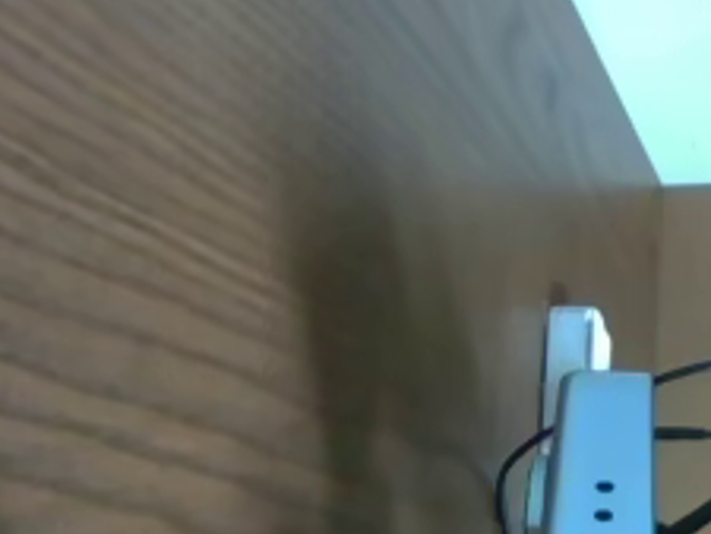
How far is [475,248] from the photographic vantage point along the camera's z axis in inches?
20.00

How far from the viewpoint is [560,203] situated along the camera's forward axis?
2.159ft

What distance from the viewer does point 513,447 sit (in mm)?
564

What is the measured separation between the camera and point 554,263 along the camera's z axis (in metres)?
0.650

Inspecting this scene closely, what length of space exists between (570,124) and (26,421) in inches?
20.21

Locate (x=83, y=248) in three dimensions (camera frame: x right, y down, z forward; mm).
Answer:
(-60, -4, 253)

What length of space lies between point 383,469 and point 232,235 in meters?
0.137

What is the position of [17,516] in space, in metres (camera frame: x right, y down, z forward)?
(-0.069, 0.053, 0.231)

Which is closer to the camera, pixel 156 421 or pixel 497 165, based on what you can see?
pixel 156 421

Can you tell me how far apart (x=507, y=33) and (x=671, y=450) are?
557 millimetres

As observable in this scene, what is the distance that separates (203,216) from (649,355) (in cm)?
74.3

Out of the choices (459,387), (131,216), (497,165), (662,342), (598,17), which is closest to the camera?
(131,216)

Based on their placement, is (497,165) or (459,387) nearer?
(459,387)

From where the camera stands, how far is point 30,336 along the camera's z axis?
0.777ft

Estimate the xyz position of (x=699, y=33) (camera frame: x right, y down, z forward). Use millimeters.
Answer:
(242, -166, 704)

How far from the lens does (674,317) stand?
1003 mm

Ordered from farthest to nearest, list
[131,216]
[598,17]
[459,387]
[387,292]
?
[598,17] > [459,387] > [387,292] > [131,216]

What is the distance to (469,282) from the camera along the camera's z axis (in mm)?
498

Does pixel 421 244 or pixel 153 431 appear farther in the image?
pixel 421 244

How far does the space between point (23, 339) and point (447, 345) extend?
0.261 meters

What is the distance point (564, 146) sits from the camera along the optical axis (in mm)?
666

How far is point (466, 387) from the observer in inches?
19.60

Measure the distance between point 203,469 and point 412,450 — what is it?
0.155 metres
